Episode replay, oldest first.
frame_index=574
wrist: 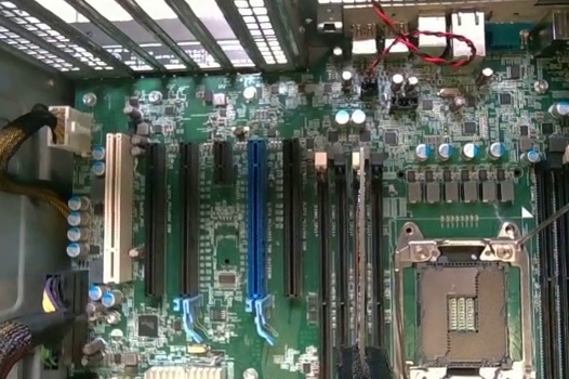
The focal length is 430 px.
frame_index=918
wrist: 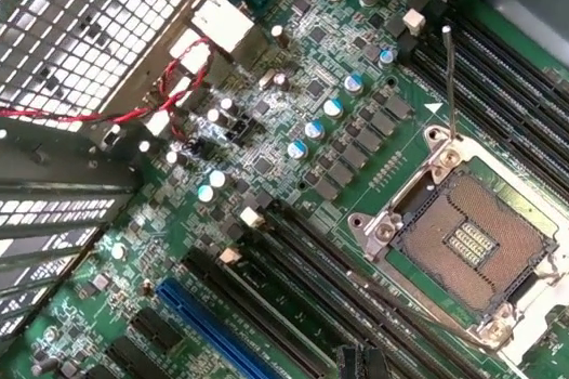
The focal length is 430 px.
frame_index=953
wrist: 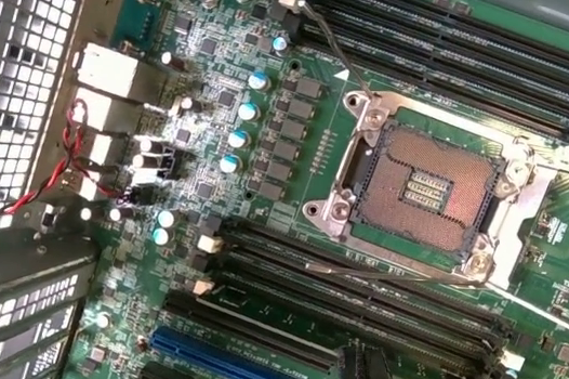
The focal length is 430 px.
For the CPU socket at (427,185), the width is 8.6 centimetres.
